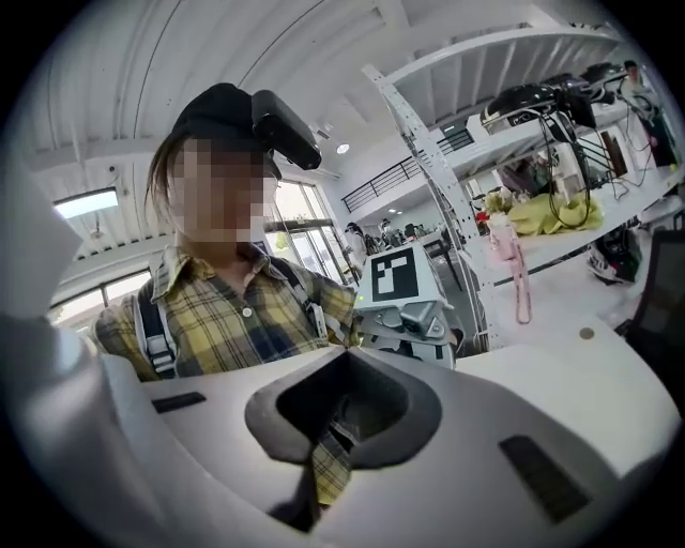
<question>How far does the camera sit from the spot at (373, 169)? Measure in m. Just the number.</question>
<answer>4.43</answer>
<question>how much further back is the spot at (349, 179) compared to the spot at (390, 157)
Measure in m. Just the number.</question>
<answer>0.79</answer>
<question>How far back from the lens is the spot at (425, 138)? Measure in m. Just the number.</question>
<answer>0.43</answer>
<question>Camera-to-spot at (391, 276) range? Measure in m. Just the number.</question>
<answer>0.16</answer>
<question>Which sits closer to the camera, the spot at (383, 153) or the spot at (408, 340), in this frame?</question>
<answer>spot at (408, 340)</answer>
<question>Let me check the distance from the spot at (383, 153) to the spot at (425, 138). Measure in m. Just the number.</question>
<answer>4.82</answer>
